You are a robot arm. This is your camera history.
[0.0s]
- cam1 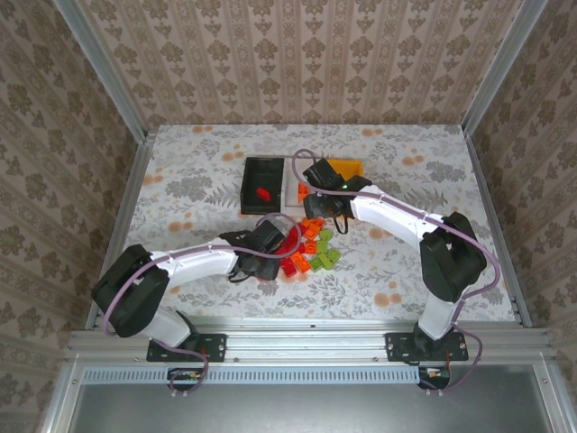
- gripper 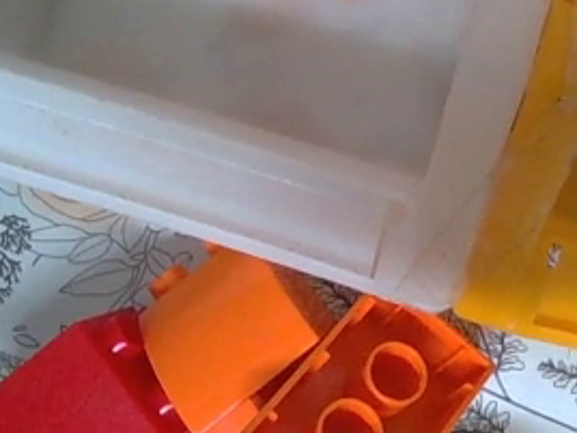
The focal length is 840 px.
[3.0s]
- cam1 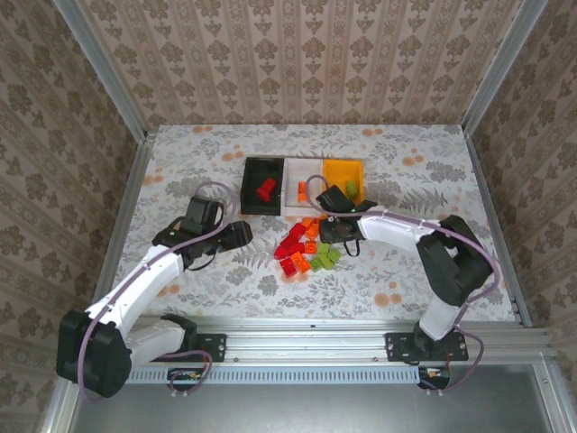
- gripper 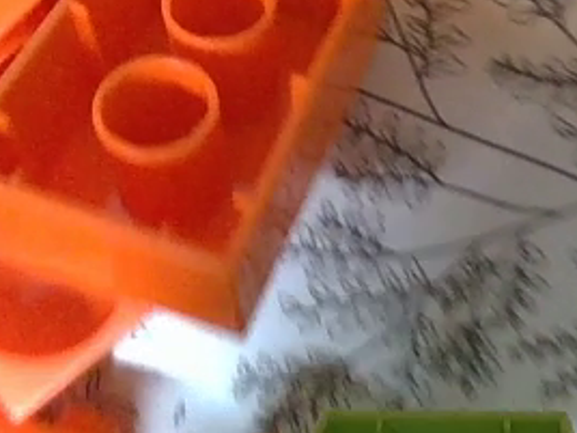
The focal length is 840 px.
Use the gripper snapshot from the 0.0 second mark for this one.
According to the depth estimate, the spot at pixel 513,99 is 12 centimetres from the camera.
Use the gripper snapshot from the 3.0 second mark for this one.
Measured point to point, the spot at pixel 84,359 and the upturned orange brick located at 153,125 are 4 centimetres apart.
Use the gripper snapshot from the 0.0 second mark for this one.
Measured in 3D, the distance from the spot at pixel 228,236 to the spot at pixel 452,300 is 5 centimetres.
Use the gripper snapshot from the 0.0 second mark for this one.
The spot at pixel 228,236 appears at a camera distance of 17 centimetres.
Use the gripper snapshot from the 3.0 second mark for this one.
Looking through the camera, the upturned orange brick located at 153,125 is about 10 centimetres away.
